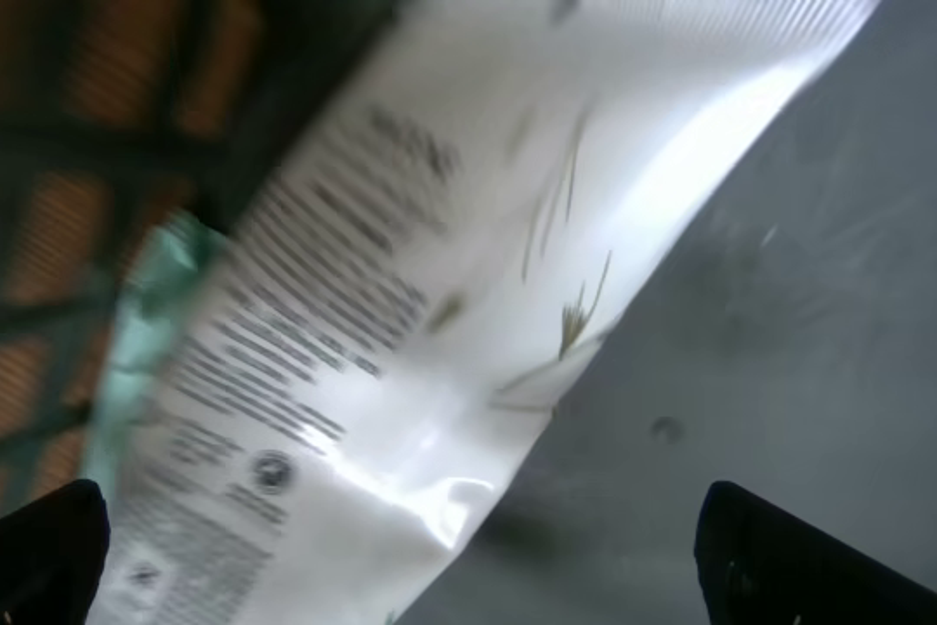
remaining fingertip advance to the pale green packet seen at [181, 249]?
Still 48 millimetres.
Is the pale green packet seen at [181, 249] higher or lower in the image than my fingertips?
The pale green packet seen at [181, 249] is higher in the image.
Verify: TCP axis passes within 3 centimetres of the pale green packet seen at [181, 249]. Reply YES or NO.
NO.
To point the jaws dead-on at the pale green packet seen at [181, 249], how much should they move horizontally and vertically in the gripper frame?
Move 47 millimetres to the left and 30 millimetres up.
